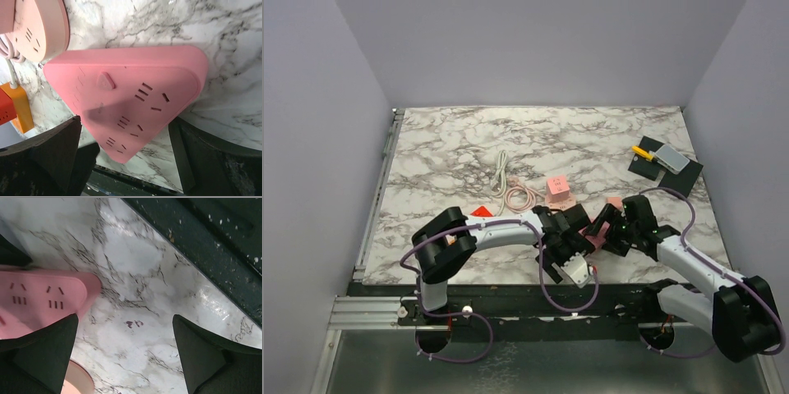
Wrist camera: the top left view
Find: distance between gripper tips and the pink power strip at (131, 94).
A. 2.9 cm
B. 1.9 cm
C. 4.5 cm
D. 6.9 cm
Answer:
C. 4.5 cm
